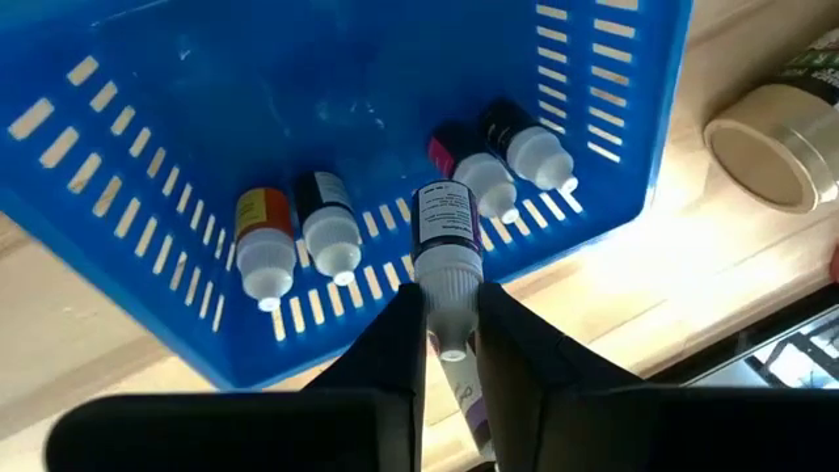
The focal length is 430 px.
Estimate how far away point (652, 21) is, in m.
0.11
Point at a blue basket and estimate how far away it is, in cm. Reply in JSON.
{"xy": [178, 100], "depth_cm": 12.6}
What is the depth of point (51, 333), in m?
0.17
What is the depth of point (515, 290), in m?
0.25
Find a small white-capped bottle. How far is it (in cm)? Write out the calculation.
Position in the image: (324, 209)
Edges: (304, 234), (355, 221)
Size in the image = sqrt((355 - 304)**2 + (234 - 221)**2) = 53 px
Real size ~ 1.6 cm
Distance from the camera = focal length * real size / size in the image = 430 * 1.6 / 53 = 13.0 cm
